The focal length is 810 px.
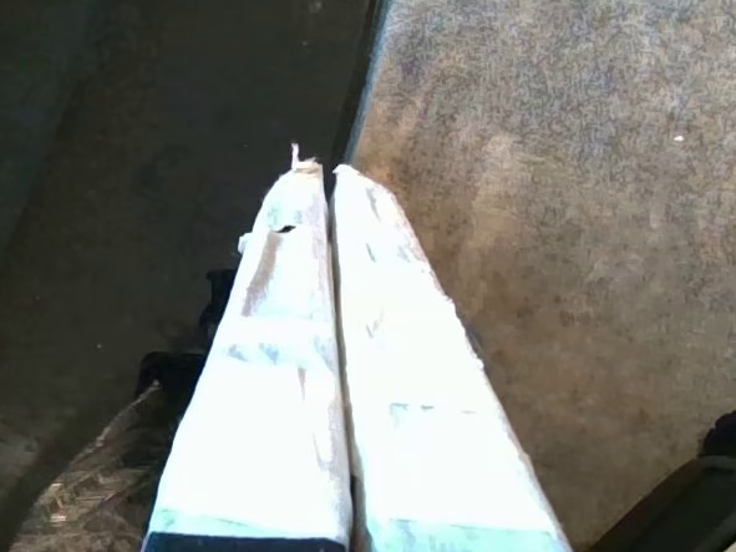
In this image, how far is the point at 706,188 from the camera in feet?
2.114

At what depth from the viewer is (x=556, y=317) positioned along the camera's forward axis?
2.062 feet

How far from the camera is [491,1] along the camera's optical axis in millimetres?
628

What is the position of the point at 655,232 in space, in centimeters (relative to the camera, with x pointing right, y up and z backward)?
(21.1, 3.3, -63.9)

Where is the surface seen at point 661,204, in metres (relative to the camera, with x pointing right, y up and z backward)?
(0.217, 0.054, -0.640)

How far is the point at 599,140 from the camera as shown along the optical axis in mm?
635

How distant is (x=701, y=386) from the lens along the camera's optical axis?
0.641m

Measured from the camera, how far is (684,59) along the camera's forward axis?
645mm

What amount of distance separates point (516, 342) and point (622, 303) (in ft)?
0.277

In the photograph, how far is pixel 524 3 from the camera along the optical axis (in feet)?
2.070

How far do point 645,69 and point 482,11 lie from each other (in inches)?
5.15

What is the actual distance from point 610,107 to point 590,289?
0.456 ft

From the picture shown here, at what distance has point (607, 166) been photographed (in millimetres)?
636

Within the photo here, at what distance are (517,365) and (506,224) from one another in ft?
0.345

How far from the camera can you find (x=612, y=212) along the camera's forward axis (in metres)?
0.635

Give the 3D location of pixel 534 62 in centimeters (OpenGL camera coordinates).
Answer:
(12.4, 16.3, -63.1)

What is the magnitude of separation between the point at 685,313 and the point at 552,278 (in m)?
0.102

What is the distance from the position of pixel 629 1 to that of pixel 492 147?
156 mm
